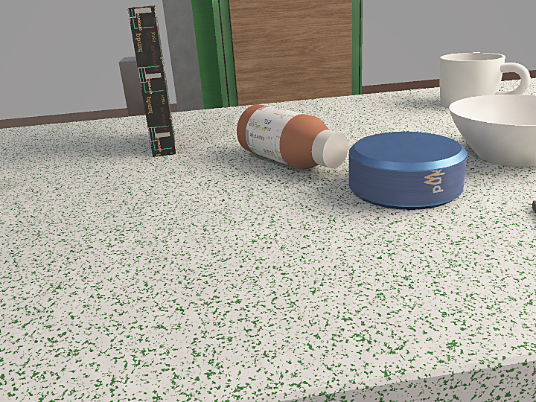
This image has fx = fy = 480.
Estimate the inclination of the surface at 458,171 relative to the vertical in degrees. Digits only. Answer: 0
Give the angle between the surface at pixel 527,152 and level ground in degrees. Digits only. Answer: 54
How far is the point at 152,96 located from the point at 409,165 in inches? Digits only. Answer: 10.4
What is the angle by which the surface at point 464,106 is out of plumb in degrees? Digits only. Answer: 23
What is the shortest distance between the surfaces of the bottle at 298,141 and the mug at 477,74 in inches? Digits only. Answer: 9.2
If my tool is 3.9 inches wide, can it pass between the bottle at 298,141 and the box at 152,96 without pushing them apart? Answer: no
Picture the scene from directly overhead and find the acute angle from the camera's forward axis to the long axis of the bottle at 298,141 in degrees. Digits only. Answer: 37
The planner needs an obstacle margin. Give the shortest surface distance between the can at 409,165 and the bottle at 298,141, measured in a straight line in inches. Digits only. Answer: 0.5
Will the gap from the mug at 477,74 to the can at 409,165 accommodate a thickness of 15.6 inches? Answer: no
